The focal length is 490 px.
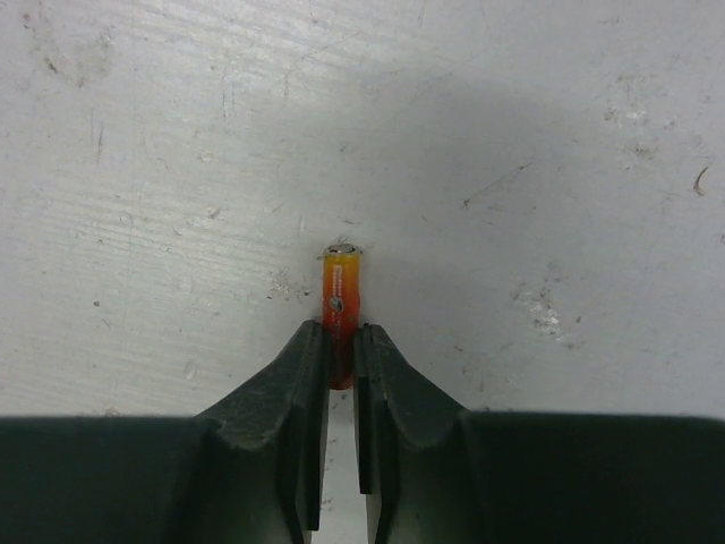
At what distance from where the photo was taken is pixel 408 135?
134mm

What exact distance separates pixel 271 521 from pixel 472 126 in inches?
4.30

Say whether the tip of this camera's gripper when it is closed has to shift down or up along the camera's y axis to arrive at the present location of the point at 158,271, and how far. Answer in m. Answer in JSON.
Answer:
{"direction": "up", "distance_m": 0.018}

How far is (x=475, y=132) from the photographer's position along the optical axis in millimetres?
134

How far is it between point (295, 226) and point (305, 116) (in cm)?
3.0

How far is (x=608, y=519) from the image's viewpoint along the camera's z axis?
0.030 metres

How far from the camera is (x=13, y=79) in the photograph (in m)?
0.127

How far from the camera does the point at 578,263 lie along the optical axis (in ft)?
0.478

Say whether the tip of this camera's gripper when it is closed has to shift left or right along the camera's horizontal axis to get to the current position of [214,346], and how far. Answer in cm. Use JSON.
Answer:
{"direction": "left", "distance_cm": 3.9}

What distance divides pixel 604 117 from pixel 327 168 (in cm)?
7.6

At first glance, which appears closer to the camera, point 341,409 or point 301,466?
point 301,466

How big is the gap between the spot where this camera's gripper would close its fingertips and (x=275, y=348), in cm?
2.1

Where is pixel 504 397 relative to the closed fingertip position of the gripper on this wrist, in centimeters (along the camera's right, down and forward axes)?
(5.2, 2.2, 1.0)

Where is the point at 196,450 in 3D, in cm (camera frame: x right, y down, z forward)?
(-1.3, 1.4, 3.7)

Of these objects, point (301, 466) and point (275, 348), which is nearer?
point (301, 466)

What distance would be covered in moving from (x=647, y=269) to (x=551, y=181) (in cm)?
4.1

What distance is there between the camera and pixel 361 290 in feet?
0.481

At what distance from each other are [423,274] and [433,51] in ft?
0.199

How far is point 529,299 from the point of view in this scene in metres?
0.149

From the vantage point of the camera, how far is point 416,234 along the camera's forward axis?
142 mm

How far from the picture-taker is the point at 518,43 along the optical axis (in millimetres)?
127

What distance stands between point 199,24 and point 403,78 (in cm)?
5.4

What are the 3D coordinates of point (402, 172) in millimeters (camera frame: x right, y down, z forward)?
(11, -27, 136)

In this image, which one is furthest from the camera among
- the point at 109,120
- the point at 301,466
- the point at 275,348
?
the point at 275,348

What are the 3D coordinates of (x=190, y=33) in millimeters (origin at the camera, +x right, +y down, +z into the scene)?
(-44, -61, 125)

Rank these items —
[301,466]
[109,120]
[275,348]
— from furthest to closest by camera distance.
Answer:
[275,348] > [109,120] > [301,466]
